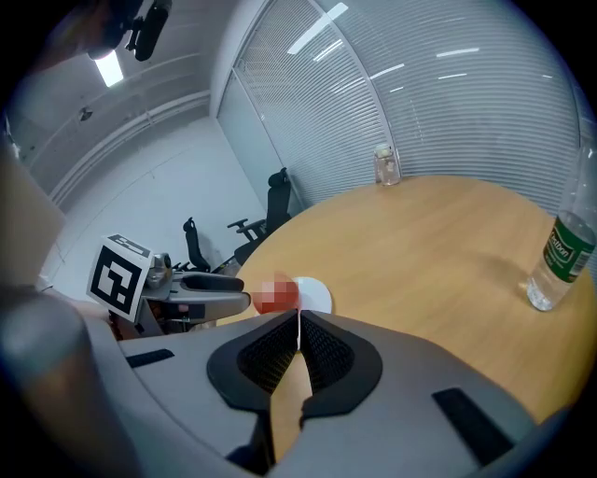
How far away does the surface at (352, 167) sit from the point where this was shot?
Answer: about 87.7 cm
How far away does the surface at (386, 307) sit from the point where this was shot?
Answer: about 17.1 cm
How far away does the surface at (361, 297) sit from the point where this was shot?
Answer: about 20.5 cm
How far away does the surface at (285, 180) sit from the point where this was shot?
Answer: about 129.6 cm
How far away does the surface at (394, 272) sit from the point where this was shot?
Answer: about 21.2 cm
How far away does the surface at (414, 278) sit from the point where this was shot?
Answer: about 18.2 cm
